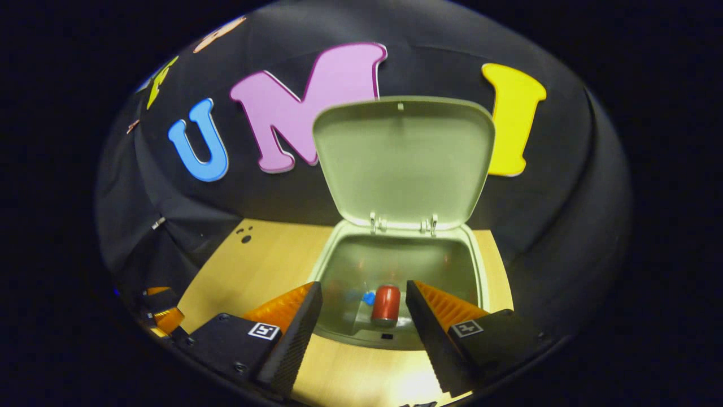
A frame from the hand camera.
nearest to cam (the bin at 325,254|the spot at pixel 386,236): the bin at 325,254
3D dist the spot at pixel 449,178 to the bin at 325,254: 18 cm
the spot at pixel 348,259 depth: 31 cm
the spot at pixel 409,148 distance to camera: 17 cm
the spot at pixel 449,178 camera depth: 18 cm
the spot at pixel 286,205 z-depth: 57 cm
